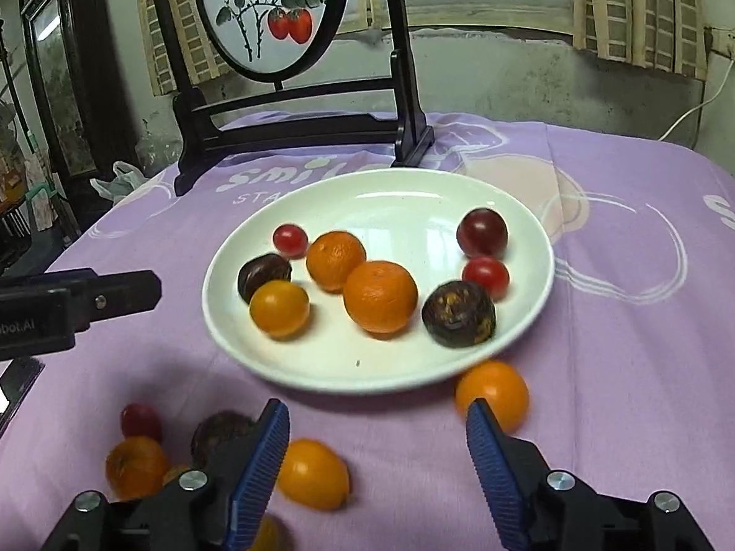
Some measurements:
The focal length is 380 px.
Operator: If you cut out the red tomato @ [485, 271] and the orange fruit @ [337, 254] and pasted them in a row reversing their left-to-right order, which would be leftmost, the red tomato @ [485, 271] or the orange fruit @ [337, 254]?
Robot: the red tomato
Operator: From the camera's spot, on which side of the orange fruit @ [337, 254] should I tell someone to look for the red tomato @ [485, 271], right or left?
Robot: right
